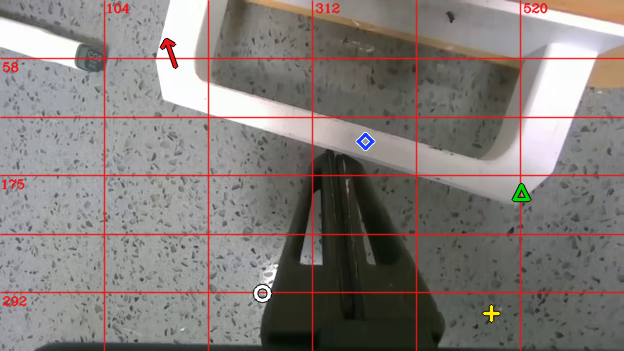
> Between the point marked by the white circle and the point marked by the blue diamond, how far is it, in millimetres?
97 millimetres
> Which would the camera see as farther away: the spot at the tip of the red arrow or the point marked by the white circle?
The point marked by the white circle
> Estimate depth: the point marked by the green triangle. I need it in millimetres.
103 millimetres
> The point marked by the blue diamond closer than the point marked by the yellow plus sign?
Yes
